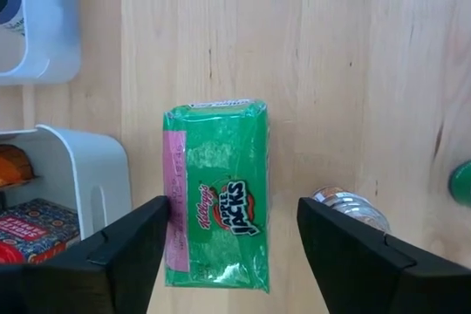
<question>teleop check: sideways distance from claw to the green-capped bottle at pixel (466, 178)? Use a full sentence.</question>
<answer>Measured sideways from the fingers, the position of the green-capped bottle at pixel (466, 178) is 6.4 inches right.</answer>
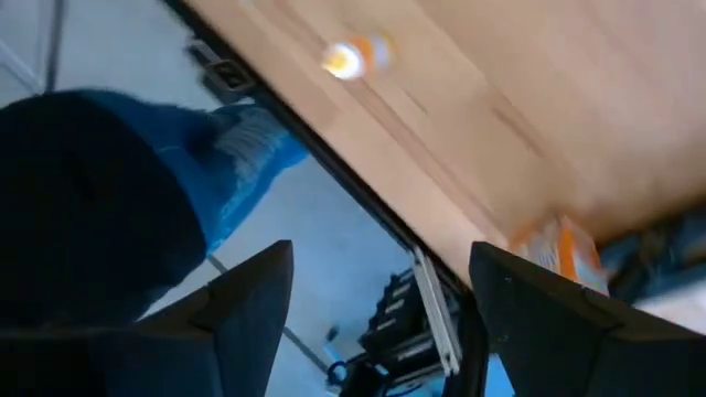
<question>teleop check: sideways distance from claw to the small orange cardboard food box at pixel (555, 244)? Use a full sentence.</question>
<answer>Measured sideways from the fingers, the position of the small orange cardboard food box at pixel (555, 244) is 7.2 inches right.</answer>
